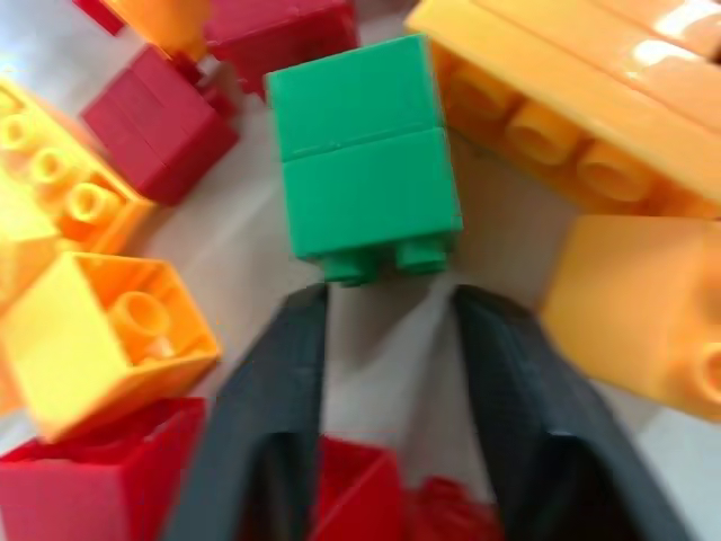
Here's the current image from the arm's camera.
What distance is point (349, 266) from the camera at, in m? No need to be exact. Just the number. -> 0.08
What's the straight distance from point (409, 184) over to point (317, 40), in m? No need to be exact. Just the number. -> 0.04
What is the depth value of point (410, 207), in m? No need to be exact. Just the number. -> 0.08
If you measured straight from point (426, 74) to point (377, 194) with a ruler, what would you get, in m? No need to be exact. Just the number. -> 0.02
